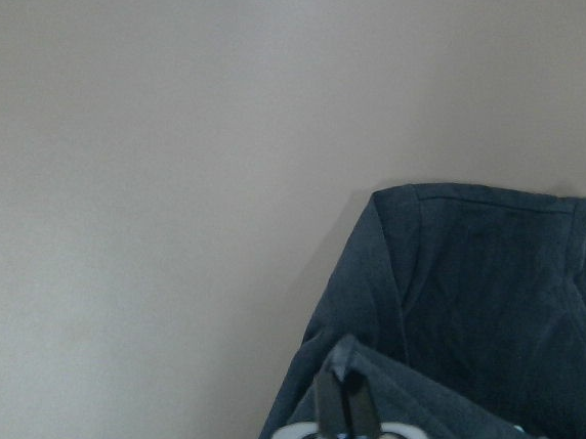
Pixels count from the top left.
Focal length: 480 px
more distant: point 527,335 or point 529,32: Point 529,32
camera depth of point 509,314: 0.333 m
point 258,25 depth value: 0.364 m
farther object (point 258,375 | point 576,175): Point 576,175
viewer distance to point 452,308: 0.326 m
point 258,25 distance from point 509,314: 0.281 m
